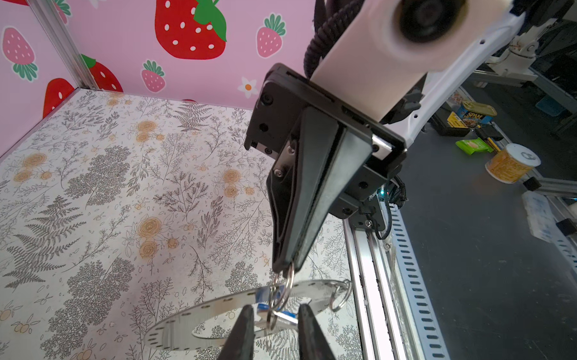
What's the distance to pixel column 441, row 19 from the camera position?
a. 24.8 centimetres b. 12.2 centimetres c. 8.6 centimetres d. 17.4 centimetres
c. 8.6 centimetres
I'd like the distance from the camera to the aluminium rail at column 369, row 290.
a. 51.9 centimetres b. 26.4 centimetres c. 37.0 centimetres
c. 37.0 centimetres
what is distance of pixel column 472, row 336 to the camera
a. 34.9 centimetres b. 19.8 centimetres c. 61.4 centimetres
a. 34.9 centimetres
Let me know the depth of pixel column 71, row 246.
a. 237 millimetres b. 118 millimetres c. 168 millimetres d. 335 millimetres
d. 335 millimetres
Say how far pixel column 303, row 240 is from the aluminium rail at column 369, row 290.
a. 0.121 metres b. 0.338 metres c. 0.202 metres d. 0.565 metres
b. 0.338 metres
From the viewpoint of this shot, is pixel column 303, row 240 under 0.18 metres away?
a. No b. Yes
b. Yes
